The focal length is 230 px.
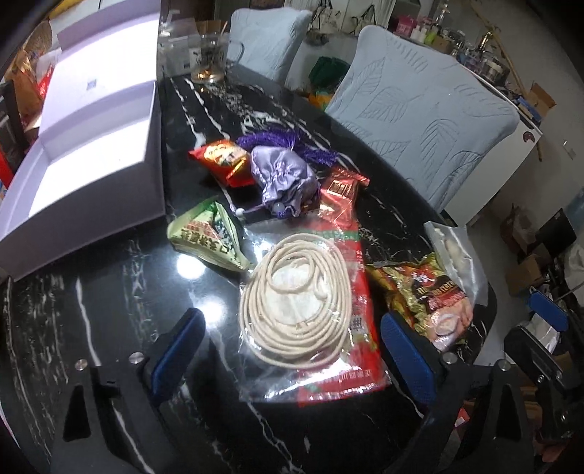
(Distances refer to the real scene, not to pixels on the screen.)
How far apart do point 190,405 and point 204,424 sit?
0.60 inches

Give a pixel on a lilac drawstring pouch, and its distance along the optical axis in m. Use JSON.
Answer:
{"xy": [281, 179], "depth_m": 0.150}

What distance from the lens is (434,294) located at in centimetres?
13.1

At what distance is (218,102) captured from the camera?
0.288 meters

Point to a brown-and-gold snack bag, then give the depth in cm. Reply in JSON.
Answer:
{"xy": [431, 291], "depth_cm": 13.4}

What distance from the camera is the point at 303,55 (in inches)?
58.06

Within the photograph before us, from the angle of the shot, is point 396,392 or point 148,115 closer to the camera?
point 396,392

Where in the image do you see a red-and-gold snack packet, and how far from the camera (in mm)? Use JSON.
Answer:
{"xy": [222, 160], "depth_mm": 170}

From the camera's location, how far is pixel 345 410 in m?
0.113

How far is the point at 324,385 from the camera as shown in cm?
11.2

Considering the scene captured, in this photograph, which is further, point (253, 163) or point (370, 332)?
point (253, 163)

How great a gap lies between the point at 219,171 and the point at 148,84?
0.723 feet

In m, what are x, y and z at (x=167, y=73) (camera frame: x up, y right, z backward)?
(0.412, -0.292, -0.348)

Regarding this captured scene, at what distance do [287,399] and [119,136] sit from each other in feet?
1.156

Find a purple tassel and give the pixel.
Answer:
(288, 144)

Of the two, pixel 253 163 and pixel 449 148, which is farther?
pixel 449 148

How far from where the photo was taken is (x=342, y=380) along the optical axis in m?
0.114

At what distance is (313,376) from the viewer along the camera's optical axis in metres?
0.113

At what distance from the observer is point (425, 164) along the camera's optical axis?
40.1cm

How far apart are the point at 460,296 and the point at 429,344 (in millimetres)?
82

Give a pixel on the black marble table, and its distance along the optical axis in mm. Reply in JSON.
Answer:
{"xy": [109, 291], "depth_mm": 125}

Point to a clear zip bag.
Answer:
(453, 251)

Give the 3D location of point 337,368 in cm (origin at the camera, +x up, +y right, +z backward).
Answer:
(-7.1, 2.7, -11.5)
